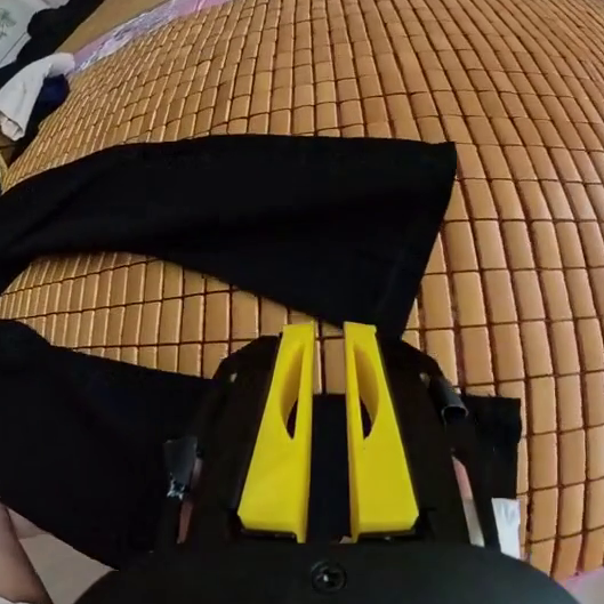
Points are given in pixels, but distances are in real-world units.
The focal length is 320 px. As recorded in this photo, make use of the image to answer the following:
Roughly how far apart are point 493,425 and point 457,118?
0.966ft

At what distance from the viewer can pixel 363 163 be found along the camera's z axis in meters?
0.278

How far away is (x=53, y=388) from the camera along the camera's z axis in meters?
0.313

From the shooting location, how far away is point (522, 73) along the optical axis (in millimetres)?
276

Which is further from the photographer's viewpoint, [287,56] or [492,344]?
[287,56]

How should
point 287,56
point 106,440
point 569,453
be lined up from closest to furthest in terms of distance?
point 569,453 → point 106,440 → point 287,56

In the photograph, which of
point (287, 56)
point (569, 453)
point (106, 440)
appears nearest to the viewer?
point (569, 453)

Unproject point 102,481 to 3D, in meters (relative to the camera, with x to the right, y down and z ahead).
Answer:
(-0.214, 0.180, 0.267)

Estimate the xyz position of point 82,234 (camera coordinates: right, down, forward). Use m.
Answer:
(-0.285, -0.090, 0.361)

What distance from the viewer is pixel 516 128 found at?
0.259m

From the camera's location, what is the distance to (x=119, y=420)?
0.274 m

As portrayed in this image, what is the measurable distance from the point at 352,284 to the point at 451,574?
224 mm

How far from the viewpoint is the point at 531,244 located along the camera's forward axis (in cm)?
22.6

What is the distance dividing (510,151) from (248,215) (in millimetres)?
263

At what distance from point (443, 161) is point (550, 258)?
13.0cm

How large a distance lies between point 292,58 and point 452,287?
0.373 m

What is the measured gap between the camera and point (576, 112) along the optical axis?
24.3 cm

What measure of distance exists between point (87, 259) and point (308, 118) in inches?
12.45

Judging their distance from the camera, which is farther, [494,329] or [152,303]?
[152,303]

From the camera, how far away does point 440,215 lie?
251 millimetres

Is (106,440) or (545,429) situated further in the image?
(106,440)

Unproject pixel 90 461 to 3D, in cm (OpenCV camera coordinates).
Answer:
(-23.0, 16.4, 27.6)

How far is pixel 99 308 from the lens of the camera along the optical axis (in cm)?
33.0
